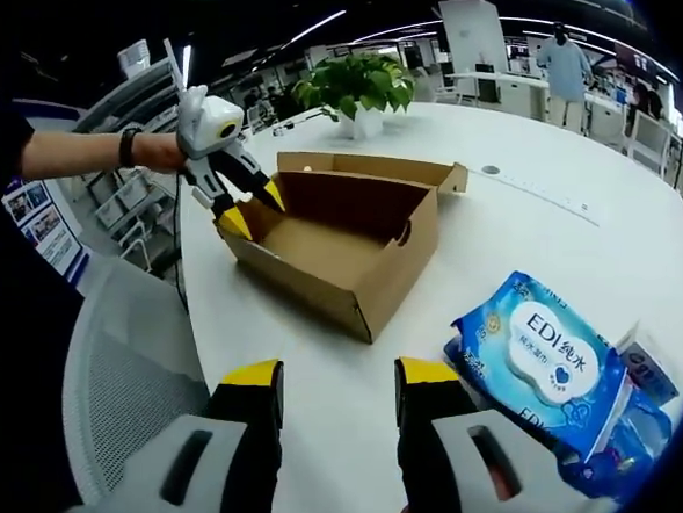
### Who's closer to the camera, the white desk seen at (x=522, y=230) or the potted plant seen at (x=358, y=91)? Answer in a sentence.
Of the white desk seen at (x=522, y=230) and the potted plant seen at (x=358, y=91), the lower depth value goes to the white desk.

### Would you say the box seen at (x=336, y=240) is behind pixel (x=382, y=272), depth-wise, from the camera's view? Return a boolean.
True

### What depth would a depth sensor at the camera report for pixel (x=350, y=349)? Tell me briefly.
The image puts pixel (x=350, y=349) at a depth of 23.5 cm.

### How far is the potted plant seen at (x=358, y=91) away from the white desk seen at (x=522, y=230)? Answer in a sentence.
The potted plant seen at (x=358, y=91) and the white desk seen at (x=522, y=230) sit about 55.8 cm from each other.

